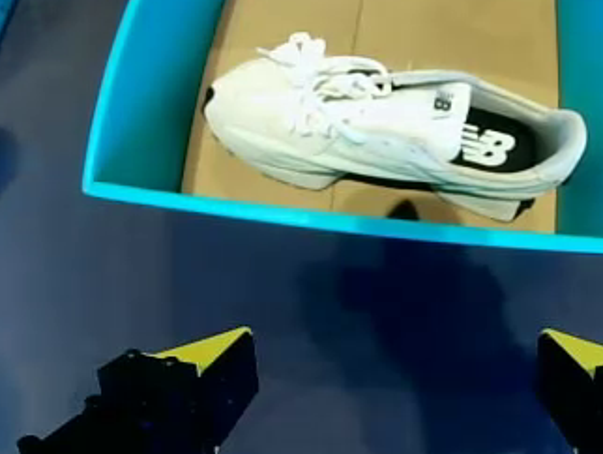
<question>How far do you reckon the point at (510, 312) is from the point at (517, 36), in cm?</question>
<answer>27.5 cm</answer>
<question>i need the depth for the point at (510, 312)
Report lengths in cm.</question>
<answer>Maybe 32.1 cm.</answer>
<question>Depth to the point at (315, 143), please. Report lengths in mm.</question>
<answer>I'd say 268 mm.</answer>
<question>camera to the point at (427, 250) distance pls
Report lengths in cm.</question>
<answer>The depth is 33.4 cm.</answer>
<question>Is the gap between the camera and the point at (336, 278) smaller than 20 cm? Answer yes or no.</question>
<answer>No.</answer>
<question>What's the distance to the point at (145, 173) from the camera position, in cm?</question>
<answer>About 29.7 cm.</answer>
